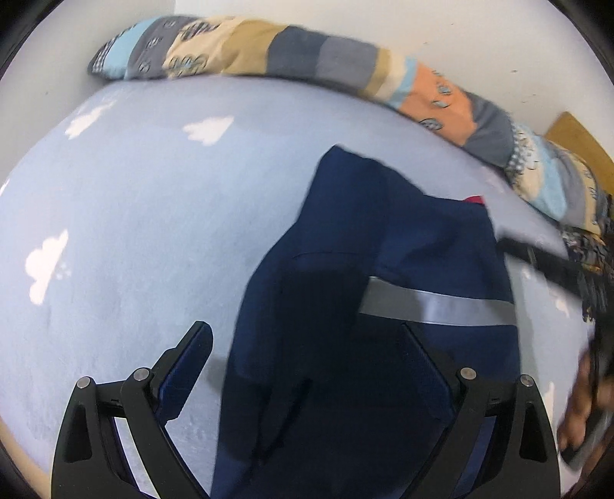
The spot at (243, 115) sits 331 mm from the camera.
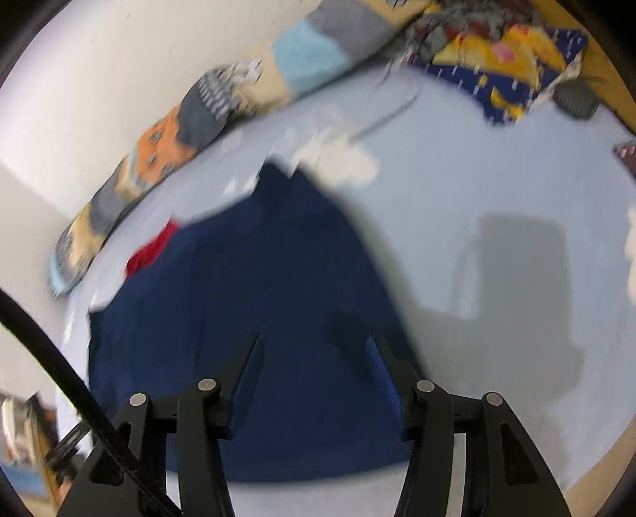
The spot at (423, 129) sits 229 mm from the camera.
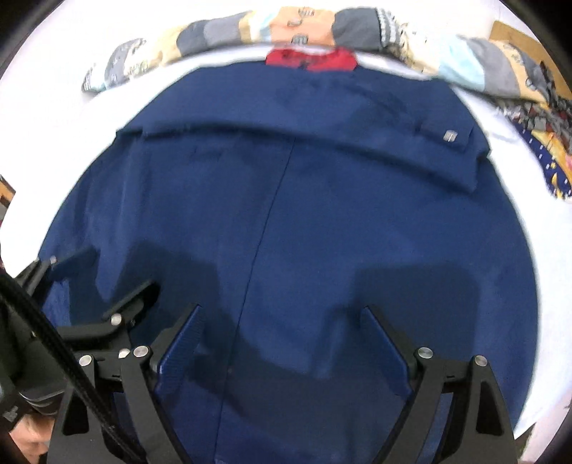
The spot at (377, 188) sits 154 mm from the camera.
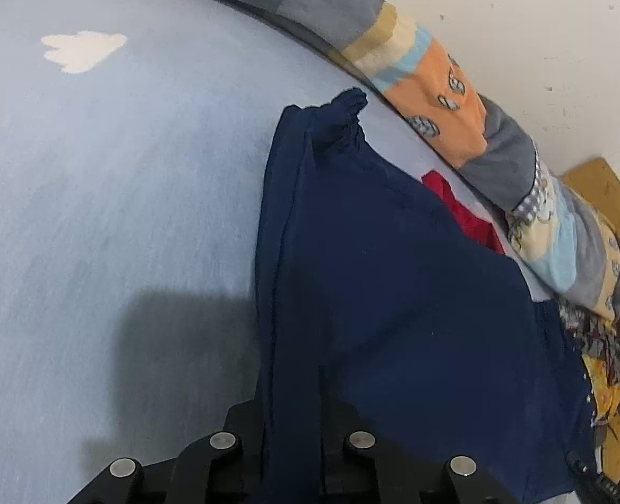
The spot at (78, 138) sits 145 mm from the camera.
